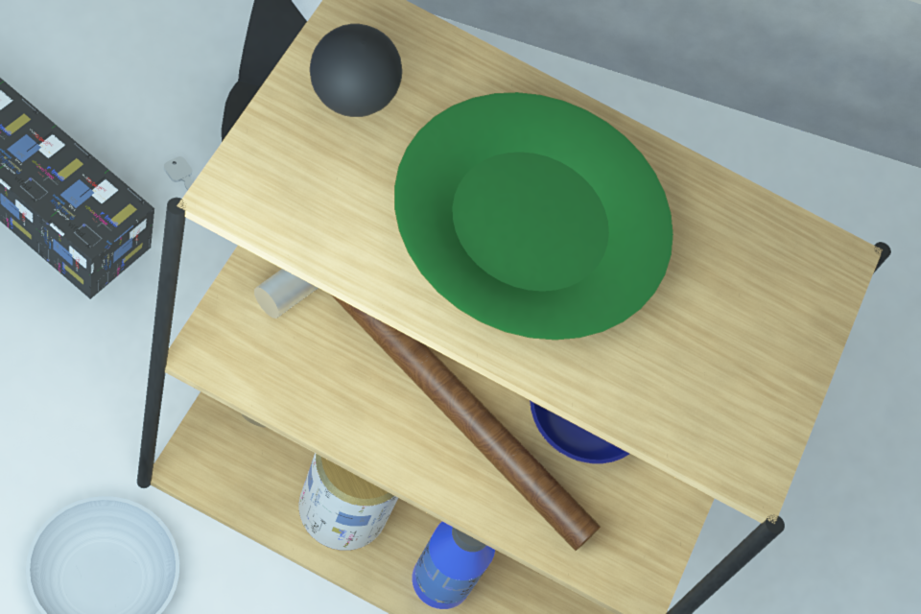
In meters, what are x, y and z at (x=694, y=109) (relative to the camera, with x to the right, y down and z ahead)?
(0.235, -0.199, 1.639)

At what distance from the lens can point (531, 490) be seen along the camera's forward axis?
1.134 m

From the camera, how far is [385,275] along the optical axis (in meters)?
0.965

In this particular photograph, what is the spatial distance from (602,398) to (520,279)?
0.088 m

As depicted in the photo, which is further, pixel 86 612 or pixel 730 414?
pixel 86 612

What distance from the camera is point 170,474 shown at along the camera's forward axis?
1.332 metres

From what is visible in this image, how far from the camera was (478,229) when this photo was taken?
38.97 inches

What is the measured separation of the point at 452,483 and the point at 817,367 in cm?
28.3

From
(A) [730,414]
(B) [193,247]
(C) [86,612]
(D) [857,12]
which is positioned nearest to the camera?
(A) [730,414]

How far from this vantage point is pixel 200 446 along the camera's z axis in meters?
1.349

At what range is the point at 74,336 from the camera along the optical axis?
137.9 cm

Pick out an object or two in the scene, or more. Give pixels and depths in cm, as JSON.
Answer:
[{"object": "key", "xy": [178, 171], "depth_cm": 147.3}, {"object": "bottle", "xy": [450, 567], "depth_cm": 125.1}]

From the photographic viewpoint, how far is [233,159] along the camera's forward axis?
3.218 ft

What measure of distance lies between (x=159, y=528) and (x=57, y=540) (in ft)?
0.263

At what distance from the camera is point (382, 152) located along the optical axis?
1.006 meters

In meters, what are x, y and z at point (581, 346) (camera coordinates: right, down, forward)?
(0.072, 0.024, 0.971)

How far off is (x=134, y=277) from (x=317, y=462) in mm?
282

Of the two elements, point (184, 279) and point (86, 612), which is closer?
point (86, 612)
